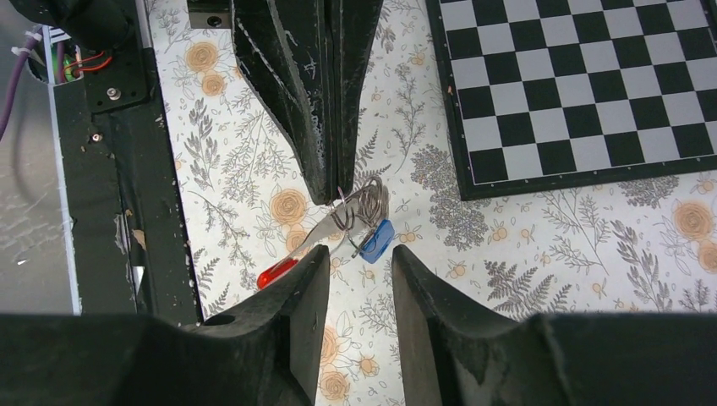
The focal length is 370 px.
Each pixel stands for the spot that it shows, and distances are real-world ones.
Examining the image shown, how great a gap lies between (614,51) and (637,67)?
0.096ft

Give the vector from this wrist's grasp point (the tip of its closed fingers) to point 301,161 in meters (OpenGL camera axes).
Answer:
(-0.024, 0.037, -0.003)

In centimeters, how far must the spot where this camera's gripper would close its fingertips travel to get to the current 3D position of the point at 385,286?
23.8

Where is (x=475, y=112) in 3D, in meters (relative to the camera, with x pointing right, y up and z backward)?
(0.121, 0.101, -0.388)

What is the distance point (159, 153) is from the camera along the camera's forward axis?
41.2cm

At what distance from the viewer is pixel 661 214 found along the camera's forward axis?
0.381 m

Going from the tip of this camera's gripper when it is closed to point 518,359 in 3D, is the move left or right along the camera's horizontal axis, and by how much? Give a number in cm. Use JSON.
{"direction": "right", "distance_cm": 1.7}

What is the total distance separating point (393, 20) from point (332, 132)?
361mm

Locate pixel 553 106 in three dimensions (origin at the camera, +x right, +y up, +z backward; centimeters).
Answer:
(20.3, 10.7, -38.6)

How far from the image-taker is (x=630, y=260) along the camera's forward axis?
1.226 ft

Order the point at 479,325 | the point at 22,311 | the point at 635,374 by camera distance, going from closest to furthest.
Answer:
the point at 635,374 → the point at 479,325 → the point at 22,311

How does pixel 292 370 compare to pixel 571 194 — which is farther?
pixel 571 194

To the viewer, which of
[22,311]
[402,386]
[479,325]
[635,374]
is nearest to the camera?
[635,374]

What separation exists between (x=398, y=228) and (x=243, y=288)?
0.174 meters

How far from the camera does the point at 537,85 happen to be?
39.1 cm

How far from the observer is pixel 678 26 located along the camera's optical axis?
1.308 feet

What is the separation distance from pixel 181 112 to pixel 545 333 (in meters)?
0.465

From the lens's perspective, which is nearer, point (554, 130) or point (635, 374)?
point (635, 374)

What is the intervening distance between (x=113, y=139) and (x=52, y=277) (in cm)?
16.3

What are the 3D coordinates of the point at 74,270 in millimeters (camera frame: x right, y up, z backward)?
(-308, -68, -388)

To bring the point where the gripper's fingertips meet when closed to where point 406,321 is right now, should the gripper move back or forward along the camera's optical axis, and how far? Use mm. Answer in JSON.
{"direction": "back", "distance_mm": 44}

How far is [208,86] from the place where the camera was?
426 millimetres

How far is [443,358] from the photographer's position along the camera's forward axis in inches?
2.33

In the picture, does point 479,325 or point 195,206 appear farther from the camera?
point 195,206

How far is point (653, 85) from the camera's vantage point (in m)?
0.386

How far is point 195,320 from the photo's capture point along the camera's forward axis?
1.234 feet

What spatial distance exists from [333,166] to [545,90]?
1.126ft
